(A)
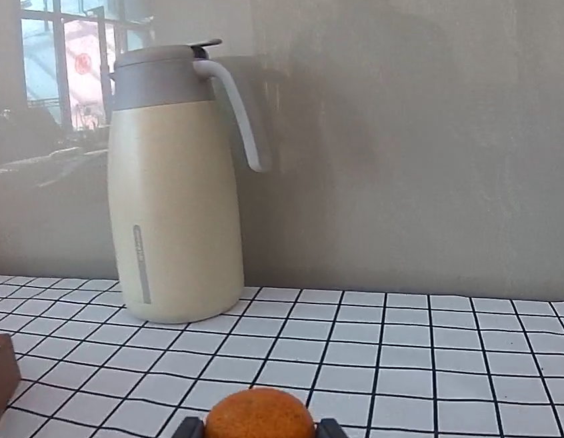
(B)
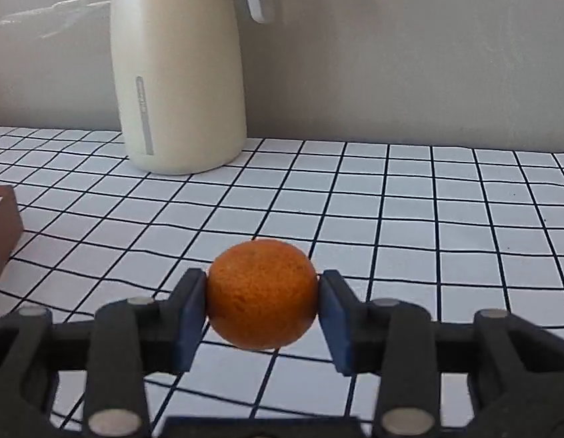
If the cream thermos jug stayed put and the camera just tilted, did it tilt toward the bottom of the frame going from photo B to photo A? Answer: No.
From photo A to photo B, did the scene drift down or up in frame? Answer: Up.
